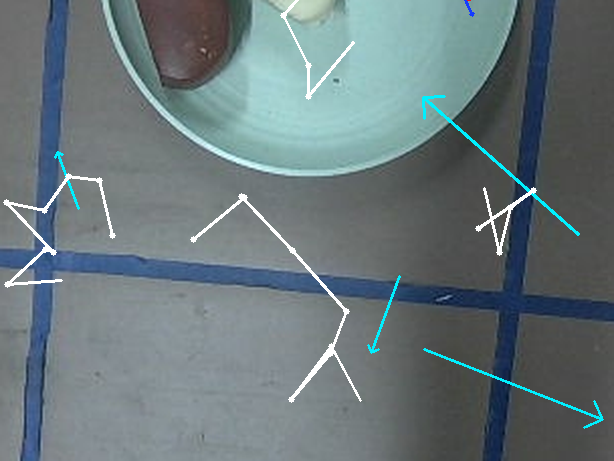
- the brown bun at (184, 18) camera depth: 0.429 meters.
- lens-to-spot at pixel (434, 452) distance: 0.490 meters.
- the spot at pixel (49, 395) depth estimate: 0.498 meters.
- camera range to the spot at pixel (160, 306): 0.489 meters.
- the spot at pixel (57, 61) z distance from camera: 0.478 meters.
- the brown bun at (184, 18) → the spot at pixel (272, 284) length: 0.142 meters.
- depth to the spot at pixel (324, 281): 0.483 meters.
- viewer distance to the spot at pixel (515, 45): 0.463 meters.
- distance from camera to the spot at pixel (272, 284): 0.485 meters.
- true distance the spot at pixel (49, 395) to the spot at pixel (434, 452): 0.204 meters.
